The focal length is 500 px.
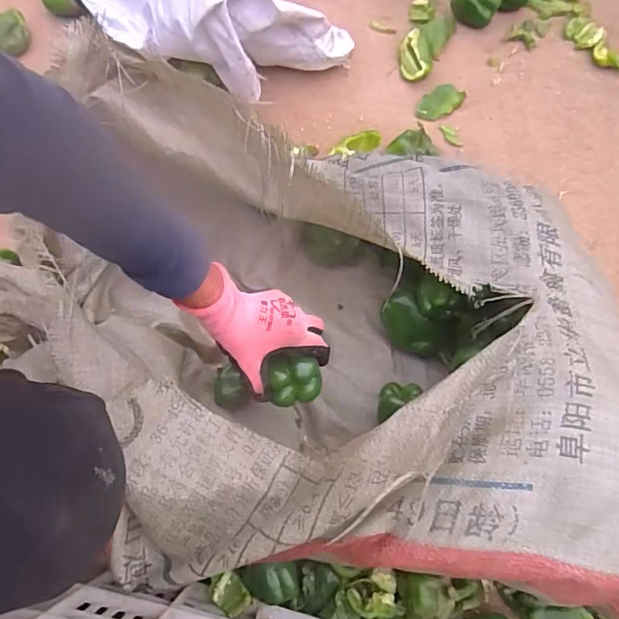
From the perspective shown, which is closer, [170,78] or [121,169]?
[121,169]

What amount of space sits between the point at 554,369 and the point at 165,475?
0.37 metres

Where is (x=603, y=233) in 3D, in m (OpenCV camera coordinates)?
(0.437, -0.111, 0.762)

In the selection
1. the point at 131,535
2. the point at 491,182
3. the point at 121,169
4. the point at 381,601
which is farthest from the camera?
the point at 491,182

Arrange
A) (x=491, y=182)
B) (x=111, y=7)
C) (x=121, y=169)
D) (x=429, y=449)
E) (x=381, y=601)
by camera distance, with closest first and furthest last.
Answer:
(x=121, y=169) → (x=429, y=449) → (x=381, y=601) → (x=491, y=182) → (x=111, y=7)

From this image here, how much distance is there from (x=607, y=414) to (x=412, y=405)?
0.18m

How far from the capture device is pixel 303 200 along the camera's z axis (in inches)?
23.08

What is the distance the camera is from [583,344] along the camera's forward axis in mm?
488

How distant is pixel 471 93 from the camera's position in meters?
0.86

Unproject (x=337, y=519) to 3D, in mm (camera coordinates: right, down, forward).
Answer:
(22, 166, 383)

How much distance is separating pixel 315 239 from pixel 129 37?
0.50 meters

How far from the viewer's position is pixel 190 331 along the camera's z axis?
25.20 inches

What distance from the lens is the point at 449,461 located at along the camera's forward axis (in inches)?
18.35

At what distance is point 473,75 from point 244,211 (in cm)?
48.0

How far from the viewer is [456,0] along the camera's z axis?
0.88 meters

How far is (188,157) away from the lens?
59.3 centimetres

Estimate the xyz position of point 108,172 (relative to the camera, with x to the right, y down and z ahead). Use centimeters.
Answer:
(-12.8, -8.6, 31.7)

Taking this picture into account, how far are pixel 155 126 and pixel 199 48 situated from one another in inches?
8.09

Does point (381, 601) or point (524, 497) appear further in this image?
point (381, 601)

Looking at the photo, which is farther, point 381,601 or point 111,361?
point 381,601

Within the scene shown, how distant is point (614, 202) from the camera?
776mm

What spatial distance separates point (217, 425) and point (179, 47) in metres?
0.61

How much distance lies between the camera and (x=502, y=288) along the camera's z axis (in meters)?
0.52
